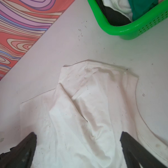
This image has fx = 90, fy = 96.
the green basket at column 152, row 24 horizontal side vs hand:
right
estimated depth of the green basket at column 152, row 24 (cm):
21.6
